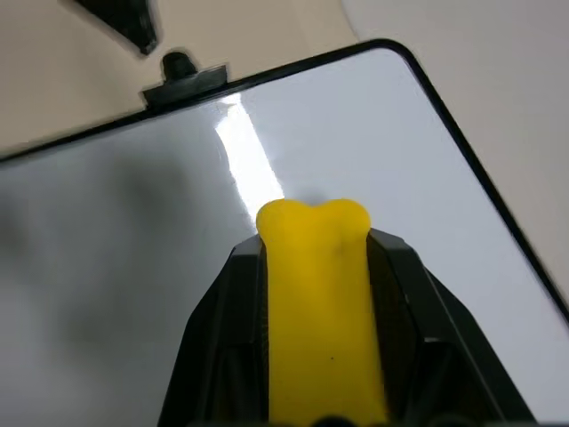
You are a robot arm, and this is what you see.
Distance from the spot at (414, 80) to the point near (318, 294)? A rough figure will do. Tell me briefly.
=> 3 in or so.
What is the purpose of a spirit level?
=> A spirit level is used to check whether a surface is horizontal or vertical.
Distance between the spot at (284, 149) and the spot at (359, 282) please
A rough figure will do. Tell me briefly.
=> approx 2 in
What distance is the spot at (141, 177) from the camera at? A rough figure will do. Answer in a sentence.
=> It's roughly 4 in from the lens.
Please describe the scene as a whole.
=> A glossy white panel with a thin black border fills much of the view, and a bright streak of light reflects from its surface. In the foreground, a yellow object with two rounded bumps at its tip lies between black gripper parts. Plain beige and pale surfaces are visible beyond the panel.
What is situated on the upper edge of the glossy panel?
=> A small black clip-like piece is situated on the upper edge of the panel.
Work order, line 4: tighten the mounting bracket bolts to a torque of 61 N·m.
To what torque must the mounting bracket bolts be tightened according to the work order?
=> The mounting bracket bolts must be tightened to 61 N·m.
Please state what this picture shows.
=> The picture shows a yellow object between two black gripper parts, in front of a glossy white panel with a black border.
